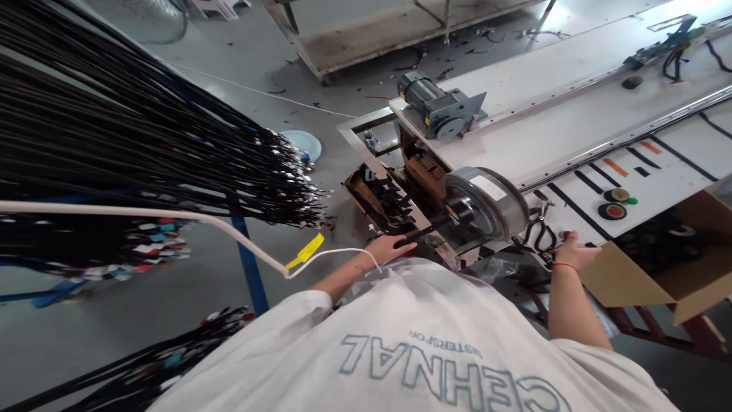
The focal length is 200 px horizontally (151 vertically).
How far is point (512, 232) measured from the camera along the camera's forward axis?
0.311 metres

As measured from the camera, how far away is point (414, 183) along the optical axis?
1023 millimetres

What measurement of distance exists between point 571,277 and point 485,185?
0.324 m

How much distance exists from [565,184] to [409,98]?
544 mm

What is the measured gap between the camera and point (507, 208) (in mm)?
288

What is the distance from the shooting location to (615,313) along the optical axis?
2.290 ft

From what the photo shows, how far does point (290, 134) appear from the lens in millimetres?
1908

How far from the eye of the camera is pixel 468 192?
1.117ft

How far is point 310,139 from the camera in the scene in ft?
5.865

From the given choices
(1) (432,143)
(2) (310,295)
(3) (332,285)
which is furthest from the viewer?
(1) (432,143)

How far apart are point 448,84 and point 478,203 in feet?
2.010

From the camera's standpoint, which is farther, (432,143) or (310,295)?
(432,143)

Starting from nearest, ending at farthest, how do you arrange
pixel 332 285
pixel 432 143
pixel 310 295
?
pixel 310 295 → pixel 332 285 → pixel 432 143

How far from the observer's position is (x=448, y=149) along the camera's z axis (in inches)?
21.36

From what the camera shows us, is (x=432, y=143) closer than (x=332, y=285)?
No

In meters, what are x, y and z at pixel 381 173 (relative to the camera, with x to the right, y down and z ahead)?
(0.049, -0.125, 0.594)

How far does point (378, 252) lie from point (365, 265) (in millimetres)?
44

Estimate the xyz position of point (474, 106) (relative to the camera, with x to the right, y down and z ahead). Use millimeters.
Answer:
(289, -357, 474)

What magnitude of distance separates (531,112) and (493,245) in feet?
1.802

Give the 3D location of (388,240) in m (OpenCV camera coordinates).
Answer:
(0.056, 0.108, 0.467)

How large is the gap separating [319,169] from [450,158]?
54.06 inches

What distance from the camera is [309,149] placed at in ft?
5.822

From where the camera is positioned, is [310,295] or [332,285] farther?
[332,285]
